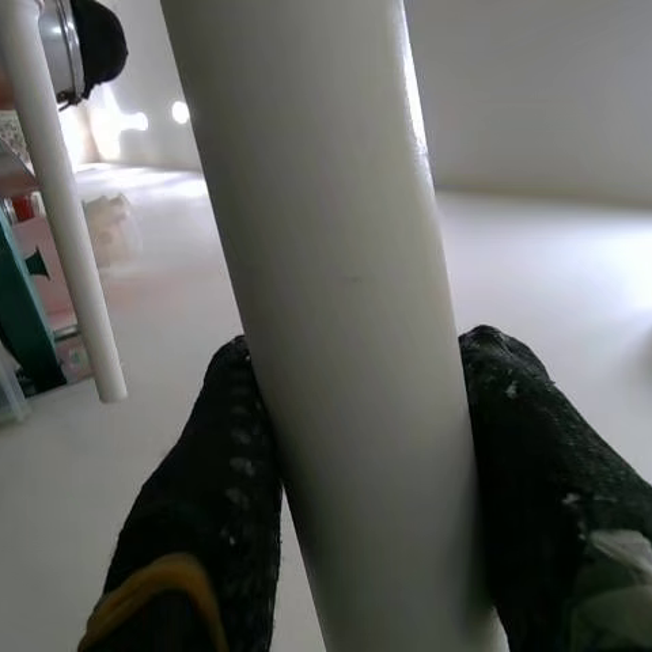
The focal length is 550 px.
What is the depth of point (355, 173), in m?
0.061
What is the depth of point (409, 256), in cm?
6.4
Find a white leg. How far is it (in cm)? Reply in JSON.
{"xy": [299, 87], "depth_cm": 5.9}
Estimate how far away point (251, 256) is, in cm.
6.6
